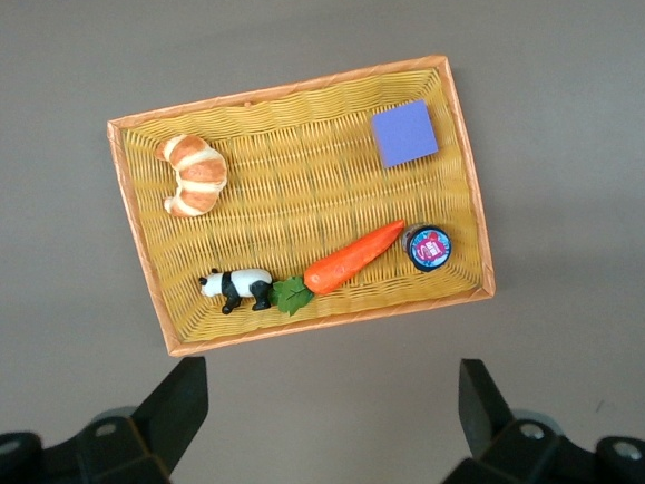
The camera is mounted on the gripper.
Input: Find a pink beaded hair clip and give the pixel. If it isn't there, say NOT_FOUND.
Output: NOT_FOUND
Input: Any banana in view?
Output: No.
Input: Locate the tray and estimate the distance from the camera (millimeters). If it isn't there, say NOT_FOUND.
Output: (134, 218), 495 mm
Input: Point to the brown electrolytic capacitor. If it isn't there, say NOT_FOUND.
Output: NOT_FOUND
